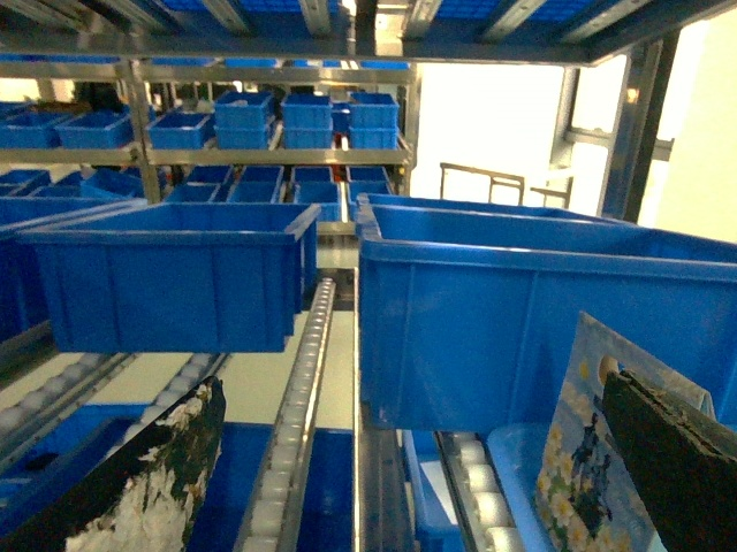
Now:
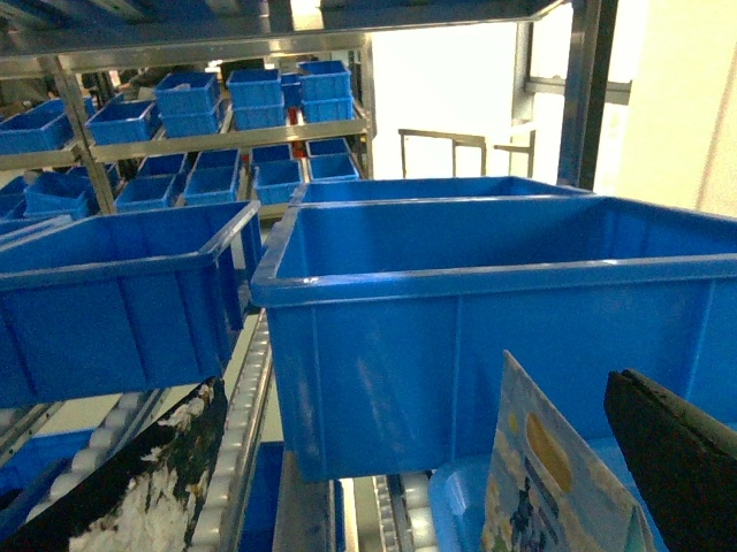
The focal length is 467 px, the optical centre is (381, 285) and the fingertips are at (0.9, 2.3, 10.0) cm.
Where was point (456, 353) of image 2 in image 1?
[526, 324]
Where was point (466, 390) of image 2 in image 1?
[529, 361]
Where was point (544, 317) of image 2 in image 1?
[605, 302]
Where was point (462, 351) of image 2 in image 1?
[531, 322]
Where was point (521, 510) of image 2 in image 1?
[585, 443]
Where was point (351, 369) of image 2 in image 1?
[435, 327]
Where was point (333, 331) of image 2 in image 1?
[425, 289]
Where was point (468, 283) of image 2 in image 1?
[545, 260]
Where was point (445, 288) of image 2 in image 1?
[526, 263]
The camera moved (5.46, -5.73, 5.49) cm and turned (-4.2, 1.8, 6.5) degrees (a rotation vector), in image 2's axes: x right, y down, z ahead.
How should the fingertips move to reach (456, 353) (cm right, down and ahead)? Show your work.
Match in image 1: (526, 324)
Lens distortion: small
Corrected for the turn = (526, 324) rotated by (4.2, -1.8, -6.5) degrees = (511, 274)
Shift in y = 274 - 353 = -79 px
Pixels from centre = 274 - 285 = -11 px
Depth = (focal length * move down - pixels from centre * move ahead) / shift = (467 * (-5.73) - (-11) * 5.49) / (-79) = (-2675.91 - (-60.39)) / (-79) = -2615.52 / (-79) = 33.1 cm
Right of the camera = (x - centre x) * depth / focal length = (456 - 381) * 33.1 / 467 = 5.3 cm
Down from the camera = (y - centre y) * depth / focal length = (353 - 285) * 33.1 / 467 = 4.8 cm
Offset = (right, down, depth) - fingertips = (5.3, 4.8, 33.1) - (0.9, 2.3, 10.0) = (4.4, 2.5, 23.1) cm
Would closing now pinch that exact spot? no
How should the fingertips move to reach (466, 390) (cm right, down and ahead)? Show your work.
Match in image 1: (529, 361)
Lens distortion: small
Corrected for the turn = (529, 361) rotated by (4.2, -1.8, -6.5) degrees = (518, 310)
Shift in y = 310 - 390 = -80 px
Pixels from centre = 310 - 285 = 25 px
Depth = (focal length * move down - pixels from centre * move ahead) / shift = (467 * (-5.73) - 25 * 5.49) / (-80) = (-2675.91 - 137.25) / (-80) = -2813.16 / (-80) = 35.2 cm
Right of the camera = (x - centre x) * depth / focal length = (466 - 381) * 35.2 / 467 = 6.4 cm
Down from the camera = (y - centre y) * depth / focal length = (390 - 285) * 35.2 / 467 = 7.9 cm
Offset = (right, down, depth) - fingertips = (6.4, 7.9, 35.2) - (0.9, 2.3, 10.0) = (5.5, 5.6, 25.2) cm
Would closing now pinch that exact spot? no
